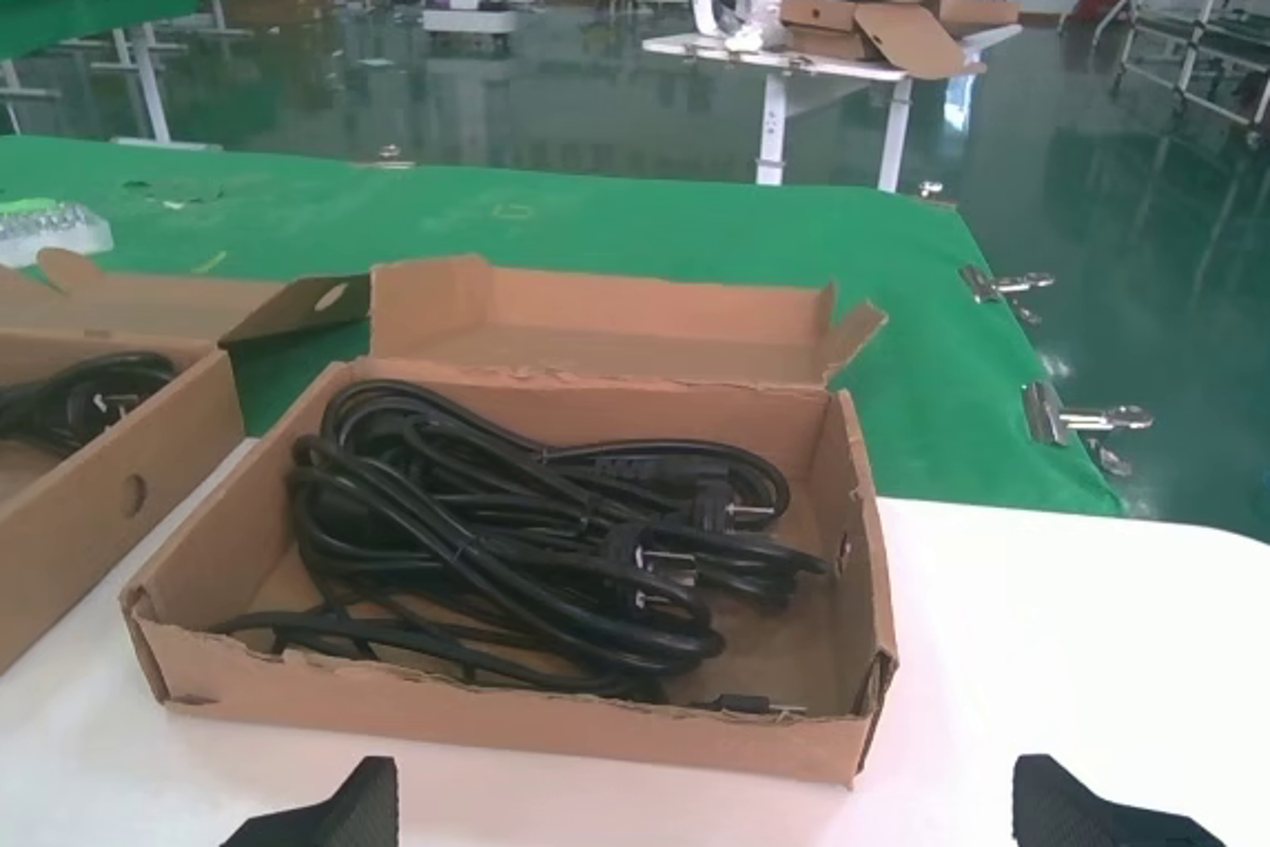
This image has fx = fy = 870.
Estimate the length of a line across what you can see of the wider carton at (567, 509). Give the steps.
Actual size ≈ 24.9 cm
Edge pixels: (230, 475), (881, 542)
Size in pixels = √((881 - 230)² + (542 - 475)²) = 654 px
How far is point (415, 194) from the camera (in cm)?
85.4
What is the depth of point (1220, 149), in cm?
368.3
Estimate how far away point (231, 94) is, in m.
4.04
